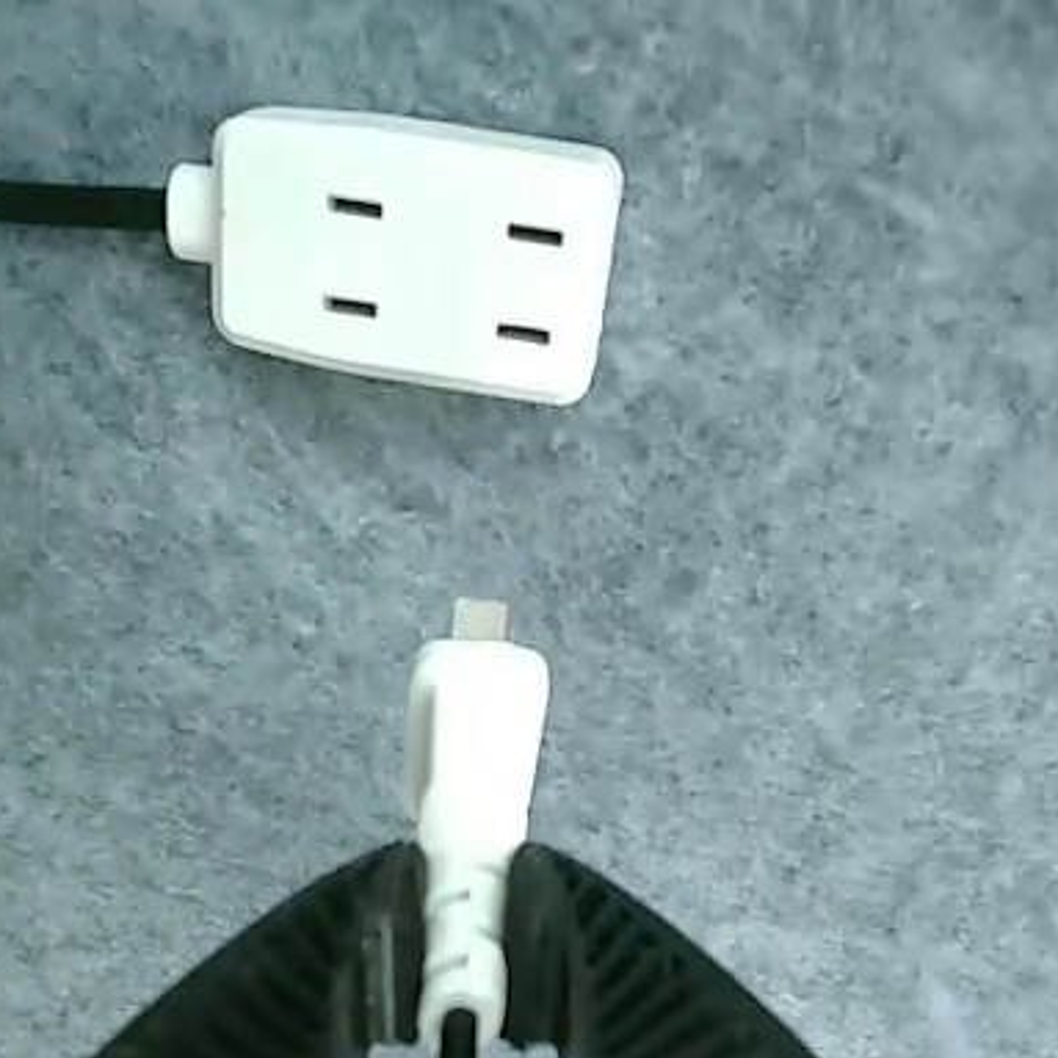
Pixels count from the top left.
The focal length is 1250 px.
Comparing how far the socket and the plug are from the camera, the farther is the socket.
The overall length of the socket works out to 6.1 cm.
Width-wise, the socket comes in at 3.4 cm.
